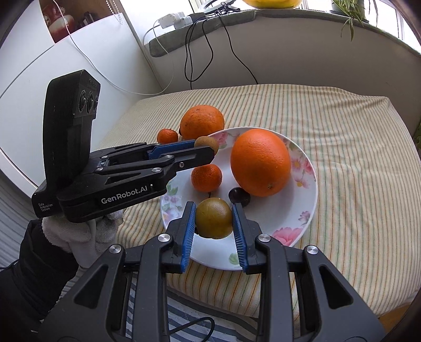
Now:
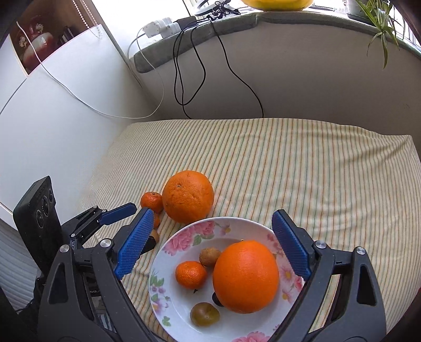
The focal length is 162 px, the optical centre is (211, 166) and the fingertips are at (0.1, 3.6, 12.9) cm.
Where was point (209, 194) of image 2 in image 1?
[221, 117]
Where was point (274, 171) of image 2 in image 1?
[271, 112]
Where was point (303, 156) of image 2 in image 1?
[293, 103]
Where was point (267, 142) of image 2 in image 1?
[264, 96]
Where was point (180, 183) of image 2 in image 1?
[198, 109]
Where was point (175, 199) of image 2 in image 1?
[194, 117]
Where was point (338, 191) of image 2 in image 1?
[325, 123]
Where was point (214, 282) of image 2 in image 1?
[231, 163]
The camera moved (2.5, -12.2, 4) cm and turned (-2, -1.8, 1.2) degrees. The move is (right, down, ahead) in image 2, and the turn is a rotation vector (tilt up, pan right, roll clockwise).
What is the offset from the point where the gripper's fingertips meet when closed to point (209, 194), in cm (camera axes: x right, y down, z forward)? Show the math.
Match in image 1: (221, 117)
Lens distortion: small
With the camera's turn undone = (221, 117) rotated by (2, 1.8, -1.2) degrees = (225, 110)
Disparity in y = 110 − 194 = -84 px
Pixels from centre = 110 − 166 = -56 px
Depth = (focal length × move down − pixels from centre × move ahead) ÷ disparity = (162 × (-12.2) − (-56) × 4) ÷ (-84) = (-1976.4 − (-224)) ÷ (-84) = -1752.4 ÷ (-84) = 20.9 cm
Right of the camera = (x − centre x) × depth ÷ focal length = (209 − 211) × 20.9 ÷ 162 = -0.3 cm
Down from the camera = (y − centre y) × depth ÷ focal length = (194 − 166) × 20.9 ÷ 162 = 3.6 cm
From the fingertips = (right, down, depth) − fingertips = (-0.3, 3.6, 20.9) − (0.1, 3.6, 12.9) = (-0.4, 0.0, 8.0) cm
Between the fingers? no
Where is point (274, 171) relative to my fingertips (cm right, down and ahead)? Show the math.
Match in image 1: (271, 112)
Lens distortion: too large to triangulate
Estimated depth ≈ 23.1 cm
Right of the camera ≈ 9.4 cm
Down from the camera ≈ 0.7 cm
From the fingertips = (right, down, depth) − fingertips = (9.4, 0.7, 23.1) − (0.1, 3.6, 12.9) = (9.3, -2.9, 10.2) cm
Between the fingers? no
